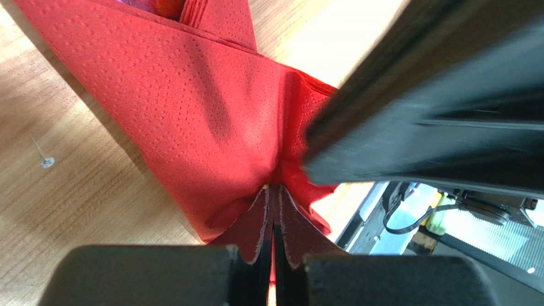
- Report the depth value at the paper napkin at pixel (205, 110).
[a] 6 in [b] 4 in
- [b]
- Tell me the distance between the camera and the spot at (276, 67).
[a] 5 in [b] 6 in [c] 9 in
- [a]
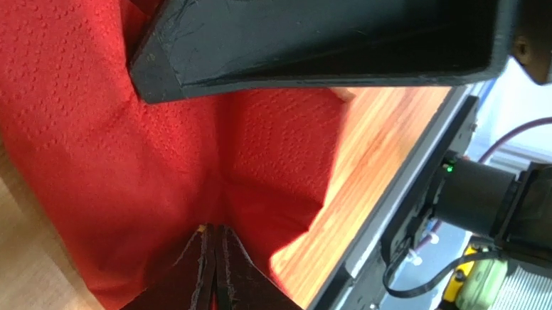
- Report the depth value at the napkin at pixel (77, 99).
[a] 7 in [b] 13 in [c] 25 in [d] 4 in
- [d]
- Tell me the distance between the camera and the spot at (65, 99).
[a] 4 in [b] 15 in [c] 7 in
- [a]
